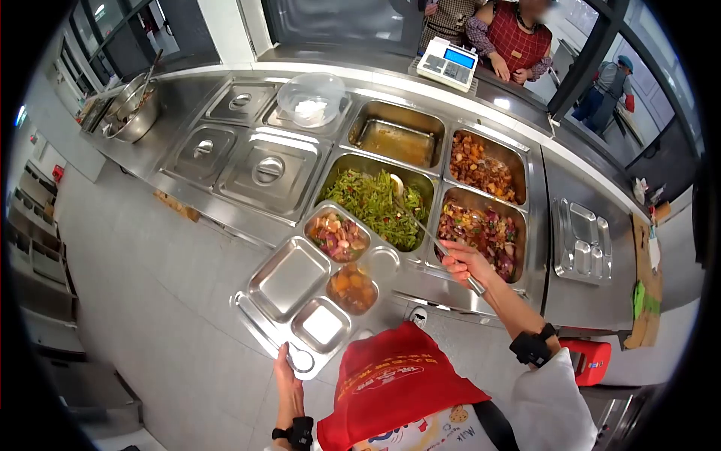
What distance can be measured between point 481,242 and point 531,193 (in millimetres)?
264

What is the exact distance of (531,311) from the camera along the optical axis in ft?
0.964

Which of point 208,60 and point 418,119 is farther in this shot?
point 208,60

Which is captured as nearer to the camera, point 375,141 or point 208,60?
point 375,141

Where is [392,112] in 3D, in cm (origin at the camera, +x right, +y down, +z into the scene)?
(12.5, -37.0, 79.6)

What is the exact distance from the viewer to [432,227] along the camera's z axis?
23.01 inches

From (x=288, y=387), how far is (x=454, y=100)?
1.070 metres

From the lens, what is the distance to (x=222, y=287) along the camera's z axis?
1386 mm

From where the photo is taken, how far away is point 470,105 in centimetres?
78.8

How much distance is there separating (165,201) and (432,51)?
1.987 m

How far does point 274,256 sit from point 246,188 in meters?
0.255

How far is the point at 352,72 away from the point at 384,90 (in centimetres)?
16.1

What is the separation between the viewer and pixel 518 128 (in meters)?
0.764

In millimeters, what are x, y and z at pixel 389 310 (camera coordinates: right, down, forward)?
(169, 546, 1196)

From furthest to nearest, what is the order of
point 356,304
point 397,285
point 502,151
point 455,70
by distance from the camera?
point 502,151
point 455,70
point 397,285
point 356,304

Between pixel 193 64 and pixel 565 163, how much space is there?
6.832 ft

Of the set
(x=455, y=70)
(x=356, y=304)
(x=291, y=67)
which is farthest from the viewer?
(x=291, y=67)

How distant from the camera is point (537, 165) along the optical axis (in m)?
0.693

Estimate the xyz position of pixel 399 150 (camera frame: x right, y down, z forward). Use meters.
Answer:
(0.145, -0.221, 0.798)

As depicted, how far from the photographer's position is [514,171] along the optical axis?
762mm

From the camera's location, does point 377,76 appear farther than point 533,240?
Yes

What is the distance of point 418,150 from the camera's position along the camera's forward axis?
2.653ft

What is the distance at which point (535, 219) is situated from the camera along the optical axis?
0.610 meters
